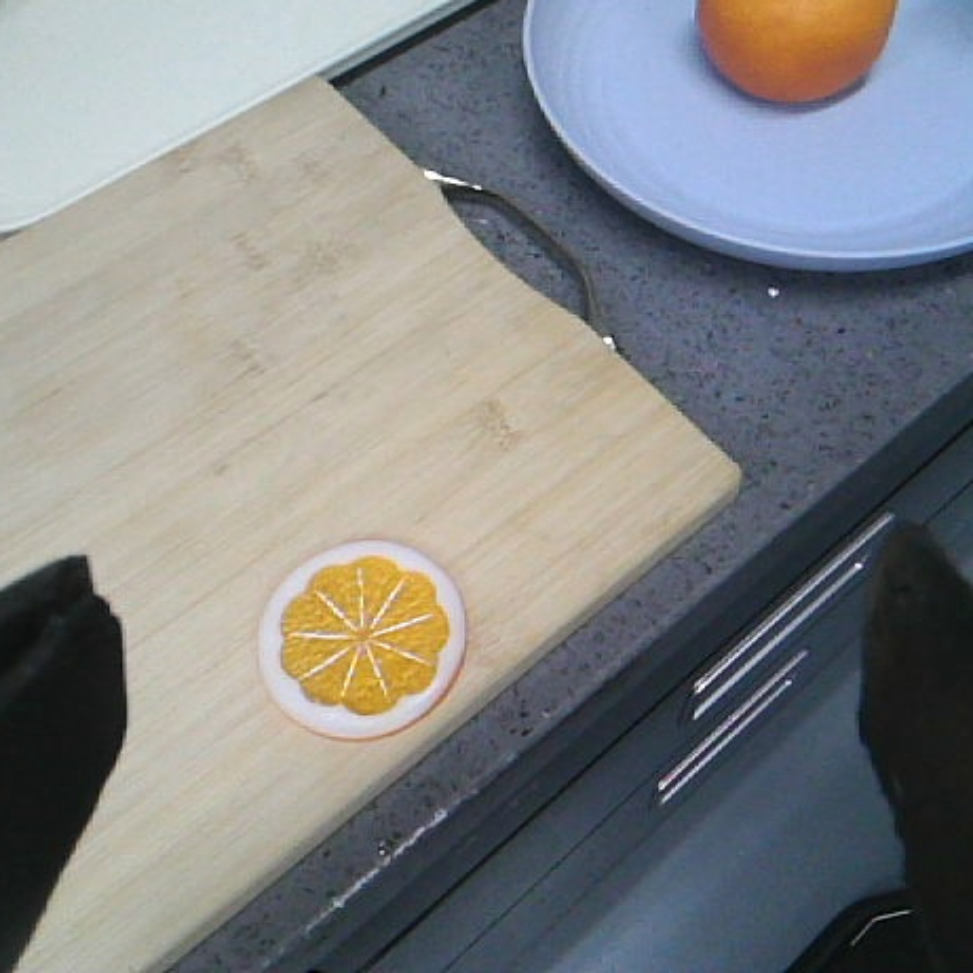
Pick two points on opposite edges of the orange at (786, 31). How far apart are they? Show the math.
Actual size ~ 6.9 cm
Edges: (699, 31), (889, 31)
Size in the image = 889 - 699 = 190 px
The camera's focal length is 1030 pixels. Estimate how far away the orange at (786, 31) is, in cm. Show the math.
Distance from the camera = focal length * actual size / size in the image = 1030 * 6.9 / 190 = 37.4 cm
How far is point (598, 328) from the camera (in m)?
0.360
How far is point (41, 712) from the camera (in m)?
0.085
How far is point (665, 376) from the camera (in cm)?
35.5
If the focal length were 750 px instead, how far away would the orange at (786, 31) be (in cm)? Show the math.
Distance from the camera = focal length * actual size / size in the image = 750 * 6.9 / 190 = 27.2 cm
